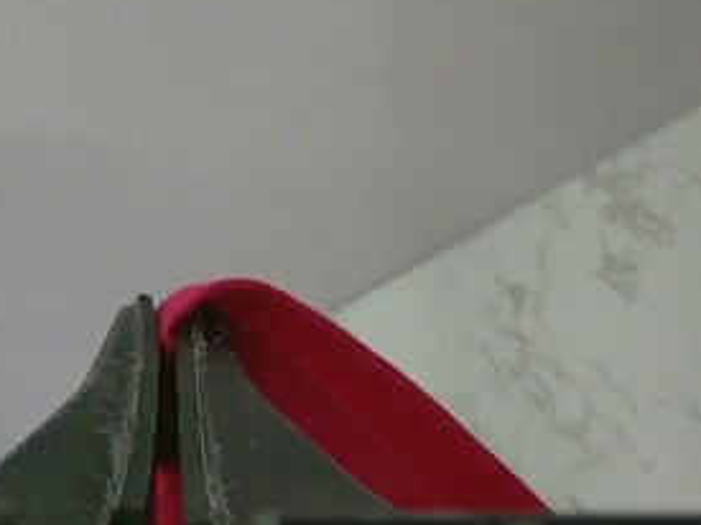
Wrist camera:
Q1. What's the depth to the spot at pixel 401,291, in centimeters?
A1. 88.4 centimeters

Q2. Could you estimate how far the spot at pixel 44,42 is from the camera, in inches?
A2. 27.6 inches

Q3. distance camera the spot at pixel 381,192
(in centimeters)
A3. 82.8 centimeters

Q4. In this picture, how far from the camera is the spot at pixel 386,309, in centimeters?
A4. 88.1 centimeters

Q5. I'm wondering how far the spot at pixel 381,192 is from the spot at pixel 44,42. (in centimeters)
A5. 29.7 centimeters

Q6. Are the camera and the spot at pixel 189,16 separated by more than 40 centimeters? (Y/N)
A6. Y

